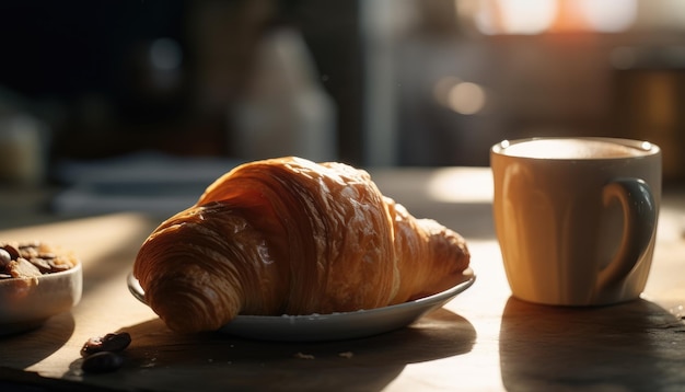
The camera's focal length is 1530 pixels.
The mug rim or the white ceramic plate, which one's closer? The white ceramic plate.
I need the length of the scattered coffee bean at (106, 343). (in inches) 1.0 inches.
What would you say the width of the croissant is in inches? 3.0 inches.
How wide does the beige ceramic mug measure in inches? 3.4 inches.
Can you estimate how long the croissant is in inches? 6.2 inches.
